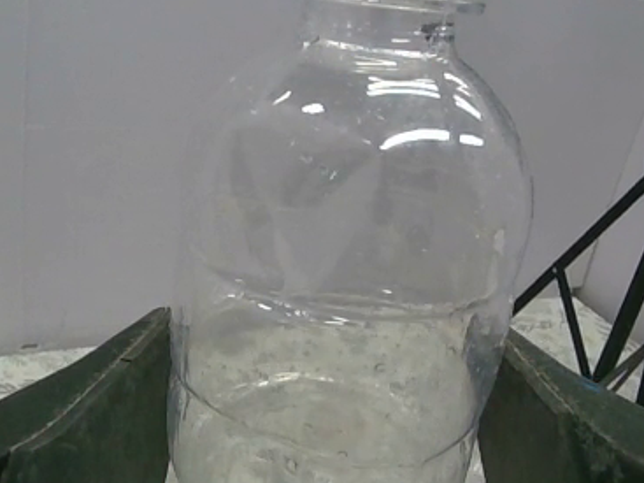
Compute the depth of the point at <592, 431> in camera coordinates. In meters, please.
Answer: 0.084 m
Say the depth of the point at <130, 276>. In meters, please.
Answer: 0.724 m
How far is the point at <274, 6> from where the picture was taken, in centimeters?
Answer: 66.3 cm
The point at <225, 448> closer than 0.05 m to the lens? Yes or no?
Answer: No
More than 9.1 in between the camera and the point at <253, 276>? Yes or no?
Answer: No
